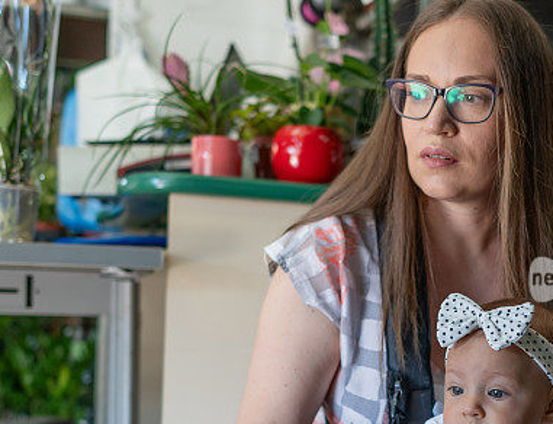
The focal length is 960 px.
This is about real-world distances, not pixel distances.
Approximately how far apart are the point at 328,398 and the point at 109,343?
636 mm

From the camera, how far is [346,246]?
3.76 feet

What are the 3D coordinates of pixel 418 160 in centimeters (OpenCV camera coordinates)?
(16, -6, 109)

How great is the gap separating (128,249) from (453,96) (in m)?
0.64

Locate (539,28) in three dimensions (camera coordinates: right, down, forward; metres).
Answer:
(0.32, -0.22, 1.19)

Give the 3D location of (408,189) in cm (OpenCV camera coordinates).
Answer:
(16, -3, 116)

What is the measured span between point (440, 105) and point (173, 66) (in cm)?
108

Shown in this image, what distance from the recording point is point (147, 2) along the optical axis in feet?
9.86

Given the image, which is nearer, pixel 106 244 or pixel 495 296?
pixel 495 296

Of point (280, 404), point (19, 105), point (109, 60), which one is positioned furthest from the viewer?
point (109, 60)

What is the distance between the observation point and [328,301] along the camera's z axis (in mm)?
1118

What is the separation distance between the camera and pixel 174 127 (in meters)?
1.94

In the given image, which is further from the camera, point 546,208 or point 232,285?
point 232,285

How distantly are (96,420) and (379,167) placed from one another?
94 centimetres

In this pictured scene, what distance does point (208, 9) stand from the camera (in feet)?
10.1

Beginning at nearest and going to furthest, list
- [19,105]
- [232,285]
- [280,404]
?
[280,404] < [19,105] < [232,285]

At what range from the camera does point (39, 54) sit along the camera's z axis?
148cm

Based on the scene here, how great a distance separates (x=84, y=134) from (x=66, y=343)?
2.92ft

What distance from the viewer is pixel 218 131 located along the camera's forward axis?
1923 millimetres

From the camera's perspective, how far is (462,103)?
110 centimetres

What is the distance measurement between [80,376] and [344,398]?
2.17 meters

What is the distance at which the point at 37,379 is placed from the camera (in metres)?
3.12

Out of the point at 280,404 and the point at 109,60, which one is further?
the point at 109,60
